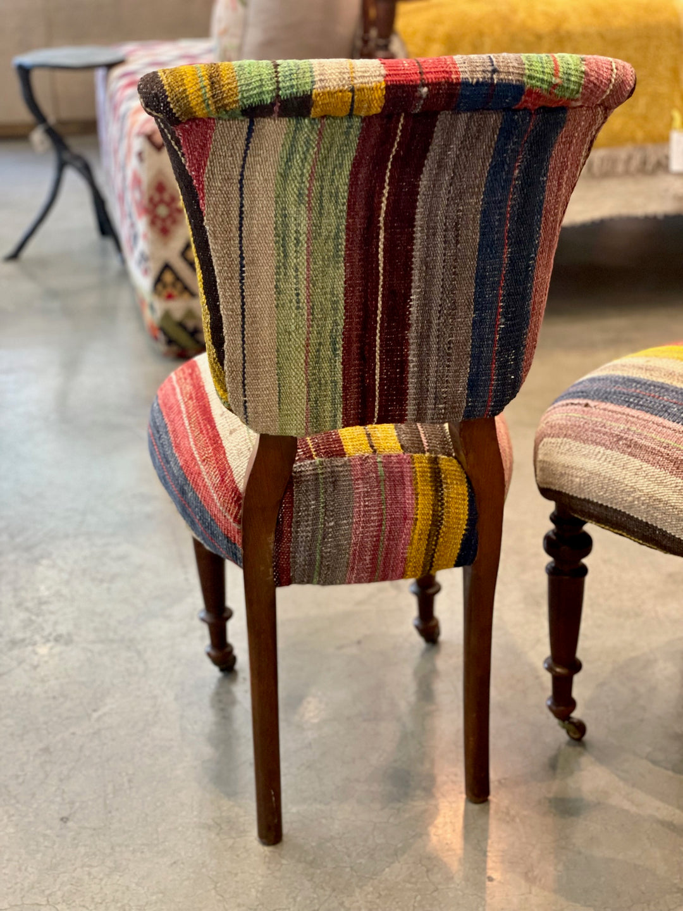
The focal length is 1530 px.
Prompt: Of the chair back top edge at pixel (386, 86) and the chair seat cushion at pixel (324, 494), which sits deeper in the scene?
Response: chair seat cushion

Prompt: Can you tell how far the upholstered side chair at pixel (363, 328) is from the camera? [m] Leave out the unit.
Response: 1.676

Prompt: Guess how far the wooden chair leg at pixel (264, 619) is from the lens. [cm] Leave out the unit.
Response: 184.8

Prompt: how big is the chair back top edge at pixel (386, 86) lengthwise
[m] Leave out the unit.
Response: 0.493

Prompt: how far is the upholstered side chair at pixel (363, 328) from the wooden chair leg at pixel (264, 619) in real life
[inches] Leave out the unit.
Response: 15.6

